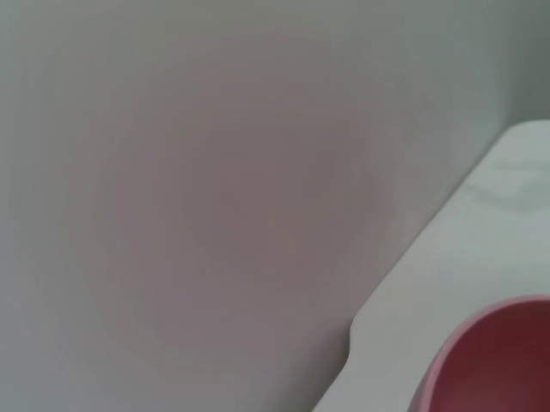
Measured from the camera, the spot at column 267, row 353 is 0.40 m away.
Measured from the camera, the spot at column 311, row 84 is 0.41 m away.
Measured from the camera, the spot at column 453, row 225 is 0.52 m away.
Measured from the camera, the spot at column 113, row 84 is 0.30 m away.
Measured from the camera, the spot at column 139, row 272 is 0.32 m away.
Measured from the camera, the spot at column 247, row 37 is 0.36 m away.
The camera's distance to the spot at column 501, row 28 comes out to 0.65 m.
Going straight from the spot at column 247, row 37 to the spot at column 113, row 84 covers 0.11 m.
